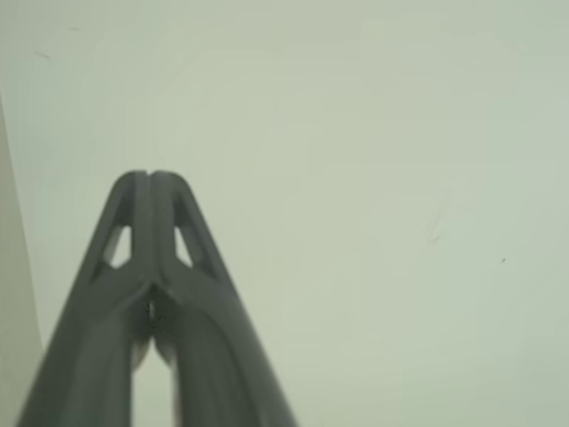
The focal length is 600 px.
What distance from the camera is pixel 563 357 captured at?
0.664 m

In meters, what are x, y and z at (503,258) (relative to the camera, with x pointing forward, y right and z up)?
(0.581, 0.184, -0.038)

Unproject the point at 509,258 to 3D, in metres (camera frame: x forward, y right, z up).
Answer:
(0.583, 0.190, -0.038)

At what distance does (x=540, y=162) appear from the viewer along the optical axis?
519mm

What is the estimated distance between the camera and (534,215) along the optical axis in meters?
0.551

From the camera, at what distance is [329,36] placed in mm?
448

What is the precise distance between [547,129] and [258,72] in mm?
221

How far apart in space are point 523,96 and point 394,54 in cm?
10.0

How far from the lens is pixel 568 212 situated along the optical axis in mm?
559

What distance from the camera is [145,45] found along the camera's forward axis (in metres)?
0.435

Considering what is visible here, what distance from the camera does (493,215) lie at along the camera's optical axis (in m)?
0.542

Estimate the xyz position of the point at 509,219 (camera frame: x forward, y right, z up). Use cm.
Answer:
(54.8, 17.9, -0.3)

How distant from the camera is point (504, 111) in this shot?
0.488m

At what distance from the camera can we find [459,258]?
571 millimetres
